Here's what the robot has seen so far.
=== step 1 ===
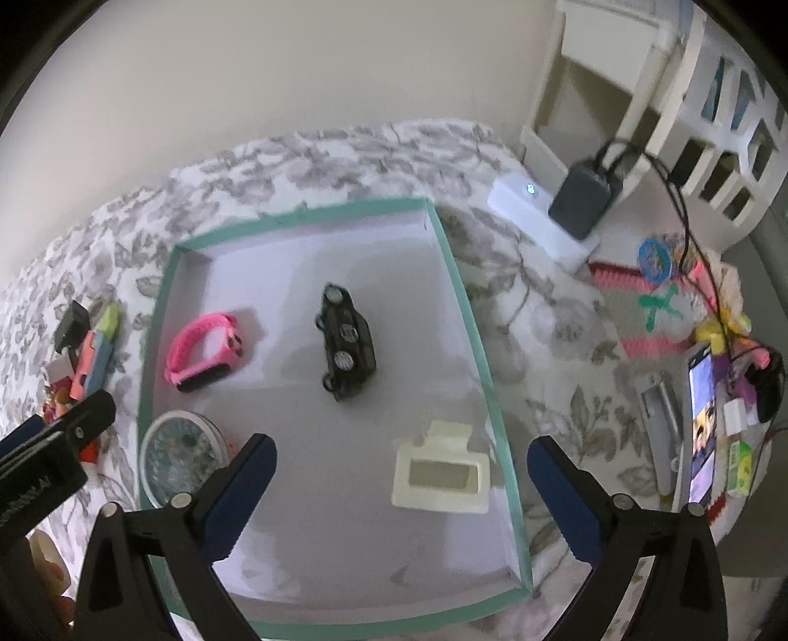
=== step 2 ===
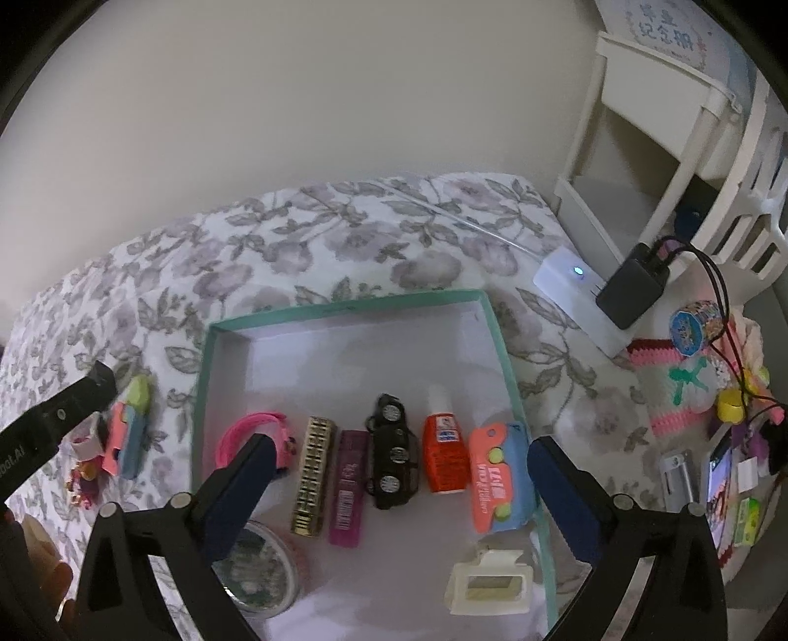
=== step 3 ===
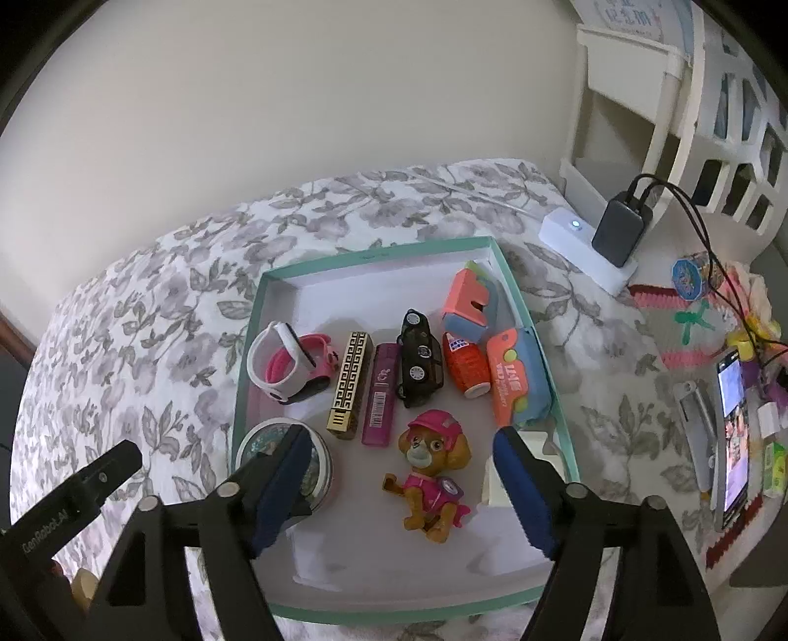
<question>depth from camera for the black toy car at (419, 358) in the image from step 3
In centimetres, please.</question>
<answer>20.7 centimetres</answer>
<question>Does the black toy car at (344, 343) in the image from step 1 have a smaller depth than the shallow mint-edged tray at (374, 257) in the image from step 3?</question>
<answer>yep</answer>
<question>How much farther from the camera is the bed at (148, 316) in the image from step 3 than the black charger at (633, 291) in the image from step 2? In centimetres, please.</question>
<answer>13.0 centimetres</answer>
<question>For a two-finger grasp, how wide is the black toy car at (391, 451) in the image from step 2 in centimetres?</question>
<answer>2.9 centimetres</answer>
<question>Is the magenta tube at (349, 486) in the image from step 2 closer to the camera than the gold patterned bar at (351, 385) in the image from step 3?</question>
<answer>yep</answer>
